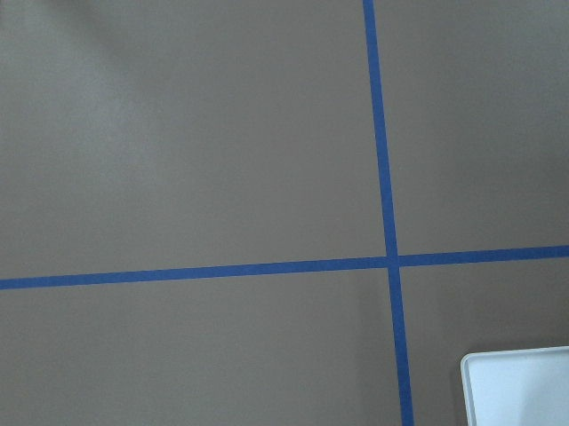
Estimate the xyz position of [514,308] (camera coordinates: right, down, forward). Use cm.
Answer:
(19.5, 7.9, 35.1)

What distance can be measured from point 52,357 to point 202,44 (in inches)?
13.32

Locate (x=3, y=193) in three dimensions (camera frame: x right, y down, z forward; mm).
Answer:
(-288, -22, 422)

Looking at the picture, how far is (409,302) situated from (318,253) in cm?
9.0

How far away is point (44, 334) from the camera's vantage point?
39.5 centimetres

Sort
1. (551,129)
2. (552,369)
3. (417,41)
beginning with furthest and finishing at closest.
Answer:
(417,41) → (551,129) → (552,369)

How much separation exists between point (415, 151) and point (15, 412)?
44.7 centimetres

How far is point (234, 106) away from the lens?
407 mm

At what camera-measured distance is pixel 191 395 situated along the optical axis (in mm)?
371

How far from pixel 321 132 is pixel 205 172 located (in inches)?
4.62

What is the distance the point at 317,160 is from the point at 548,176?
20.3 cm

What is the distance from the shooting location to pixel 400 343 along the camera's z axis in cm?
35.8

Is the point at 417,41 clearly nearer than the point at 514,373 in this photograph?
No

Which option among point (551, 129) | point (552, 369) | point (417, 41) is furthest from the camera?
point (417, 41)

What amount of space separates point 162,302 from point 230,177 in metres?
0.13

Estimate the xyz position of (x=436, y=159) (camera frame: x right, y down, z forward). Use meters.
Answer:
(0.138, -0.051, 0.377)

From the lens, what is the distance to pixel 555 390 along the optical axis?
0.34m

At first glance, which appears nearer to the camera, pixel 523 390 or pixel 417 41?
pixel 523 390

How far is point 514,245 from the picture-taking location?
0.36m

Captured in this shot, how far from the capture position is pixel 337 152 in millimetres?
388

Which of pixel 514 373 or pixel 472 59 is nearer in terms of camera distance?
pixel 514 373

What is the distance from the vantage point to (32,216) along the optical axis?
0.41 meters

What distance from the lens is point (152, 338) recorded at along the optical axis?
38.3 centimetres
